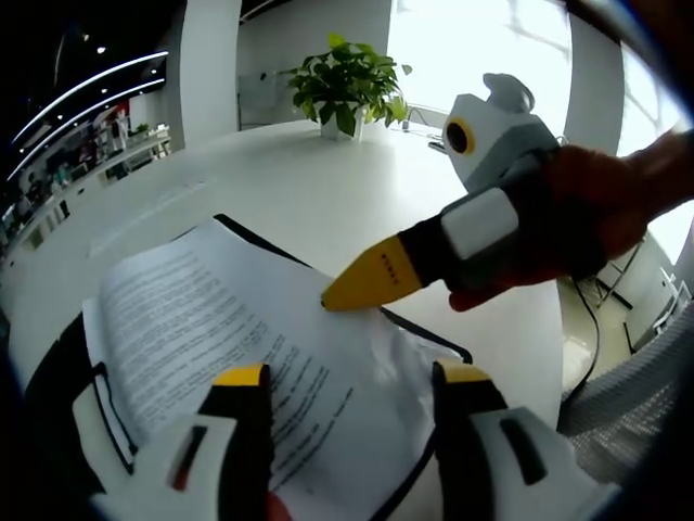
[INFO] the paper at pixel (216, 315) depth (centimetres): 14
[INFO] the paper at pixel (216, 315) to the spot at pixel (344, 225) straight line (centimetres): 17
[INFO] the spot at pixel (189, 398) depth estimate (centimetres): 9
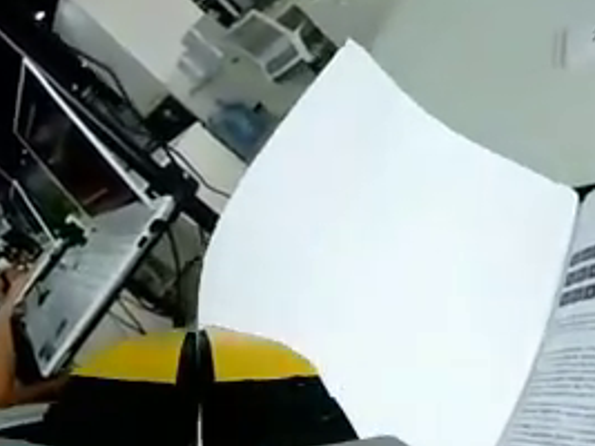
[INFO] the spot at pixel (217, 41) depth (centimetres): 354
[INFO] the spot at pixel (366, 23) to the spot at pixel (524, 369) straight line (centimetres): 271
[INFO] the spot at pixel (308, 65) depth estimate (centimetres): 324
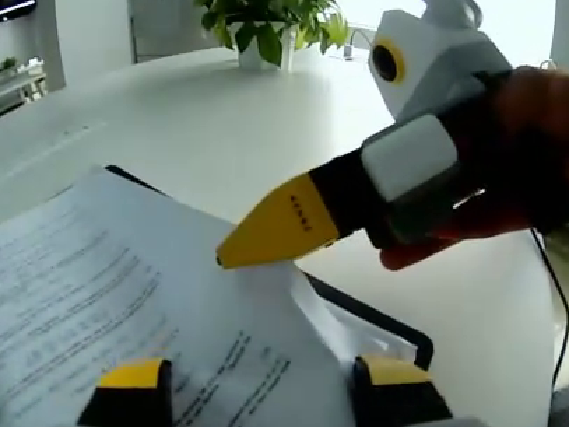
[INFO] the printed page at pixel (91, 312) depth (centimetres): 13
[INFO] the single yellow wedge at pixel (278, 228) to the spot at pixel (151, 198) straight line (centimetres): 15
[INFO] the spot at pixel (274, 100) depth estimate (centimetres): 45
